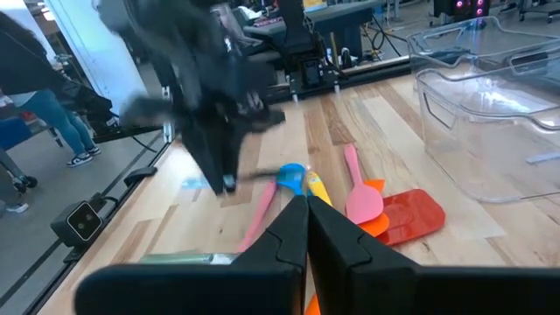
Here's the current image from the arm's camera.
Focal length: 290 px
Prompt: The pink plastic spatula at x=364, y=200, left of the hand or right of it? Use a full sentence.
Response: Relative to the gripper, the pink plastic spatula at x=364, y=200 is on the right.

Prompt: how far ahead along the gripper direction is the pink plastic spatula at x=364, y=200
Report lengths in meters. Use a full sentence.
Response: In the gripper's forward direction, the gap from the tips to the pink plastic spatula at x=364, y=200 measures 0.175 m.

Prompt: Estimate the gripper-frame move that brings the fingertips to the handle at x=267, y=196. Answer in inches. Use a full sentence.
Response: In the gripper frame, the offset from the fingertips to the handle at x=267, y=196 is 1.2 in to the left, 5.0 in down and 9.9 in forward.

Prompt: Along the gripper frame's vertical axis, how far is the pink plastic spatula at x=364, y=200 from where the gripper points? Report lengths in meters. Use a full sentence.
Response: The up/down move of the end effector in its own frame that lines it up with the pink plastic spatula at x=364, y=200 is 0.092 m down.

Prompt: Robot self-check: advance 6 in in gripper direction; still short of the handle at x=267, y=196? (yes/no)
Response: yes

